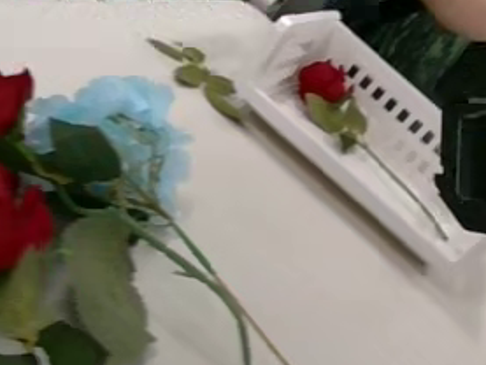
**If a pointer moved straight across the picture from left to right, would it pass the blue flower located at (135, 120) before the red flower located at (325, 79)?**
Yes.

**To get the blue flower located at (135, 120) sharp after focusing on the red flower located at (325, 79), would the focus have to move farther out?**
No.

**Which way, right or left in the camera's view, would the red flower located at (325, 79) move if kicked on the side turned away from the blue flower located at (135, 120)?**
Left.

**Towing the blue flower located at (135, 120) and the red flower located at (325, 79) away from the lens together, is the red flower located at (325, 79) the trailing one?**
No.

